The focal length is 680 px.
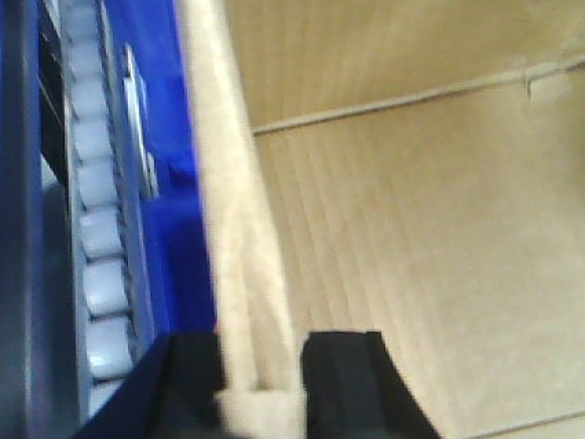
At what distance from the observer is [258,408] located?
0.087 meters

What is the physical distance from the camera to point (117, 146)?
1.464 ft

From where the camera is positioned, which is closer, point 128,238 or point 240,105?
point 240,105

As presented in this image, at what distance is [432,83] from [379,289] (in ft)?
0.327

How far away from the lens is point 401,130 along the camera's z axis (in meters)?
0.321

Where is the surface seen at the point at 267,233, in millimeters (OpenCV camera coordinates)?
(-3, 2, 95)

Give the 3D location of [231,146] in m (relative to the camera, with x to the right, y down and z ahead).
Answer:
(-0.009, -0.011, 0.098)

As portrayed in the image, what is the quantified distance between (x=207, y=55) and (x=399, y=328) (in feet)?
0.684

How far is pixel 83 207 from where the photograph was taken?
42.5cm

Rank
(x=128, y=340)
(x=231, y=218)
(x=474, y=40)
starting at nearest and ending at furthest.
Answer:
(x=231, y=218) → (x=474, y=40) → (x=128, y=340)

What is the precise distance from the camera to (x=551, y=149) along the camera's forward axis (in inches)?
12.66

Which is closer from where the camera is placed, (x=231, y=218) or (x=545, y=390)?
(x=231, y=218)

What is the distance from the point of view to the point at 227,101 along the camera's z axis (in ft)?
0.331

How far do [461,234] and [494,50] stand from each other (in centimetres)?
8.2

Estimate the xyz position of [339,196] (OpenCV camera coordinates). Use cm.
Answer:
(2.1, -1.1, 31.0)

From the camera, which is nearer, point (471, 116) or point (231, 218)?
point (231, 218)

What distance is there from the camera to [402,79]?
30.4 centimetres

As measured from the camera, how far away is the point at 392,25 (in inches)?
10.46

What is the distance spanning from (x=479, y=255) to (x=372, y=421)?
23.0cm

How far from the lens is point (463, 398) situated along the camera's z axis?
287 millimetres

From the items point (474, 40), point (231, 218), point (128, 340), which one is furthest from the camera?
point (128, 340)
